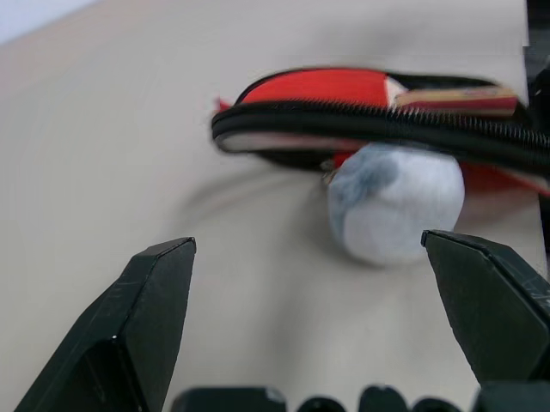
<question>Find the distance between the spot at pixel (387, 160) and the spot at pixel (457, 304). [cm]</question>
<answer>7.5 cm</answer>
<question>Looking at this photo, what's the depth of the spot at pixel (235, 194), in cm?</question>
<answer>25.0 cm</answer>
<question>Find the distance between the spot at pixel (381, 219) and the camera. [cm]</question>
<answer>15.1 cm</answer>
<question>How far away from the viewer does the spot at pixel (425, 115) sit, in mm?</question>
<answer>98 mm</answer>
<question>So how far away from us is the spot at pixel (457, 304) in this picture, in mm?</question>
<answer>85 mm</answer>
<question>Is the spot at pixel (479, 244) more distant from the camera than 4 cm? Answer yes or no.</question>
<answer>yes</answer>
